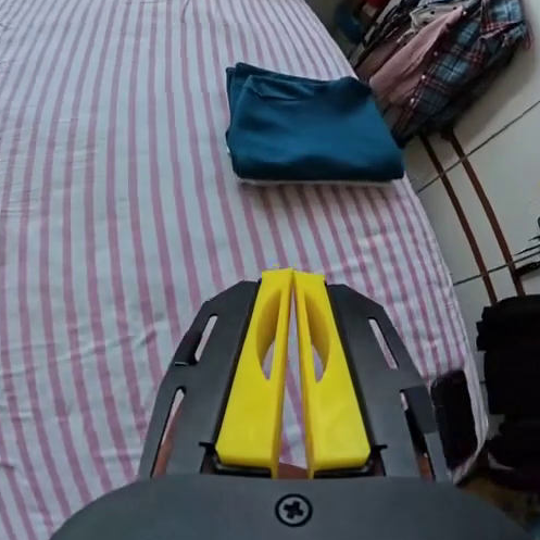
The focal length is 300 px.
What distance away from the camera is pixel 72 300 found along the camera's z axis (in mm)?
422

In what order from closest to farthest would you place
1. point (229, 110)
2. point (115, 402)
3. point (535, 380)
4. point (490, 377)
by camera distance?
point (115, 402) → point (229, 110) → point (535, 380) → point (490, 377)

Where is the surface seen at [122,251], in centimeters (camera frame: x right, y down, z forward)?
(-24.4, -3.1, 47.1)

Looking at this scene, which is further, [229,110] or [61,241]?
[229,110]

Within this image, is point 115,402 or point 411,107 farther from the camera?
point 411,107

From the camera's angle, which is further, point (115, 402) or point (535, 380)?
point (535, 380)

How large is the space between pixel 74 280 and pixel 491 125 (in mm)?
1597

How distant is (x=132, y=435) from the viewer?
1.273ft

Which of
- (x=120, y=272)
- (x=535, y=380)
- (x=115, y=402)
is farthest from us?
(x=535, y=380)

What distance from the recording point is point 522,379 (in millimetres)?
886

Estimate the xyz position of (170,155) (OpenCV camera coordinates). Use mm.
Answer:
(-196, -221, 554)

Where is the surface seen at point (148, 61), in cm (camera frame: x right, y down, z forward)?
(-30.2, -50.6, 61.1)

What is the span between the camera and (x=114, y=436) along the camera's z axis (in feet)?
1.245

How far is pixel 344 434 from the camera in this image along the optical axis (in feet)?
0.214

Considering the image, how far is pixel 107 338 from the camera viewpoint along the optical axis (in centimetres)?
42.2

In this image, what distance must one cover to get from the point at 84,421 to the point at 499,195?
62.60 inches

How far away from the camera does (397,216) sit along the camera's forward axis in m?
0.667

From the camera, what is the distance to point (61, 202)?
460 millimetres

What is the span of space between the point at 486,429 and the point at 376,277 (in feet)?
1.687

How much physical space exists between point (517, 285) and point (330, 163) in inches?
43.96

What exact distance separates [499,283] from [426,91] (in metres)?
0.931

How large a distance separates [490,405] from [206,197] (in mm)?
1358

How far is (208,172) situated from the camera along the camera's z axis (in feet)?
1.863
